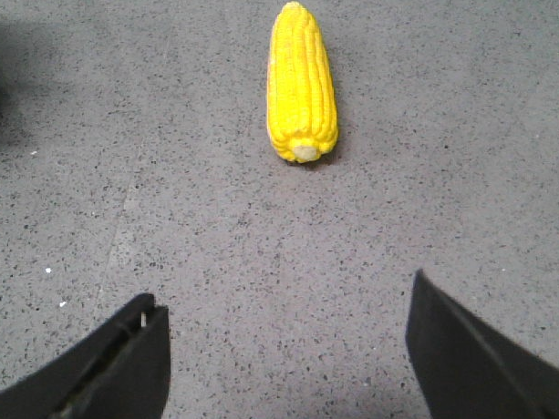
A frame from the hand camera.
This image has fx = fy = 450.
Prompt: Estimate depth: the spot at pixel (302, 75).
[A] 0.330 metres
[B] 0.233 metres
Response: [A] 0.330 metres

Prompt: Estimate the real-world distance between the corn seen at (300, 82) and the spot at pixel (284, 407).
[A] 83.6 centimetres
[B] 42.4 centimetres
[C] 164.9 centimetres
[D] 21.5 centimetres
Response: [D] 21.5 centimetres

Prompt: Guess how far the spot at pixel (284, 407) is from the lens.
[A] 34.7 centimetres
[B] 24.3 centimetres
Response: [B] 24.3 centimetres

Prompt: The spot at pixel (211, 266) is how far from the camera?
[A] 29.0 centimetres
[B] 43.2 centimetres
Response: [A] 29.0 centimetres

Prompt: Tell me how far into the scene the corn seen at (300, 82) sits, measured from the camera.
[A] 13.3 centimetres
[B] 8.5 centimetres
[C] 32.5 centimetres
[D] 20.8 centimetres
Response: [C] 32.5 centimetres

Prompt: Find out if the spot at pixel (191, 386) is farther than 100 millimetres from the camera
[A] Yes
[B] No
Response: [A] Yes

